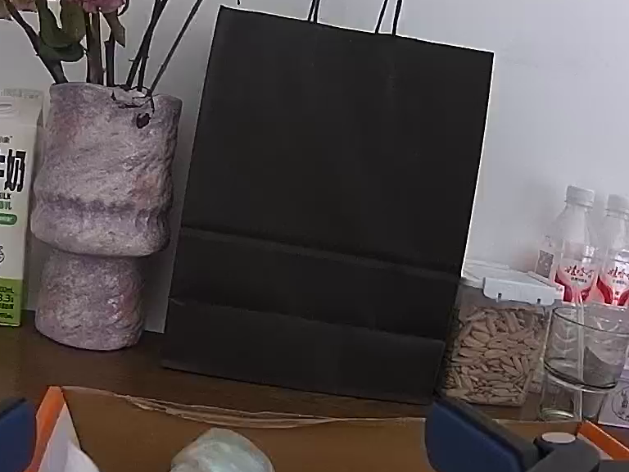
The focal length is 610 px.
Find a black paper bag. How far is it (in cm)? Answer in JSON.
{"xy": [339, 144], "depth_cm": 51.9}
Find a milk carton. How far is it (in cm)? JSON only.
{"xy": [2, 122], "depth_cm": 54.5}
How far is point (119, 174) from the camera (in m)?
0.521
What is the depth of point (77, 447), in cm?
30.4
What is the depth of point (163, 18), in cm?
60.2
